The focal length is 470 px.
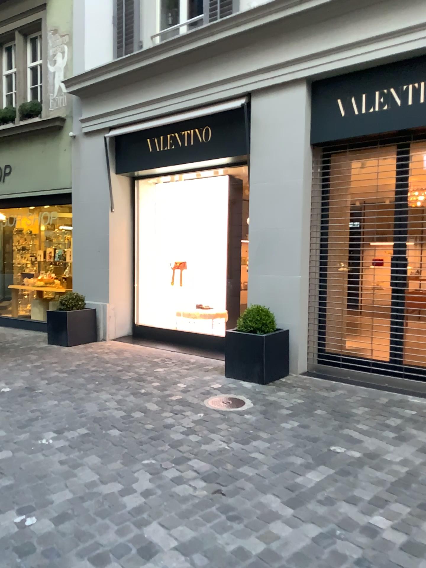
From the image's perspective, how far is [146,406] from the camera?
13.2 feet

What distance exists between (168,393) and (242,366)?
0.87 meters

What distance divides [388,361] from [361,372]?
0.93ft

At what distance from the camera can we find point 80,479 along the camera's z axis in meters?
2.73

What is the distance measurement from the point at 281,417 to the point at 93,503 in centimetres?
173

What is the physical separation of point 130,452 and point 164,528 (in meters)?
0.89

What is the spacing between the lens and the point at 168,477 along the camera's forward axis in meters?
2.74

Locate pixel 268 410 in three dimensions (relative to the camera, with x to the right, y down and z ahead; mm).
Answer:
(468, 1100, 3895)

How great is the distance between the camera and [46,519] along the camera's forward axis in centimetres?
233

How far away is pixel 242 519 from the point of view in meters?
2.33

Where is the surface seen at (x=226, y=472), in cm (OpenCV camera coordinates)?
(8, 116, 280)

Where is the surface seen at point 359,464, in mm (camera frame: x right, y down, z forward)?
(911, 1150, 2904)

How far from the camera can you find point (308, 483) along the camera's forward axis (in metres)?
2.66

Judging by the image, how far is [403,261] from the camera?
452 cm

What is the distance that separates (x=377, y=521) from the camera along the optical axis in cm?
230

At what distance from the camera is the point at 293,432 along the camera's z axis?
3414 mm
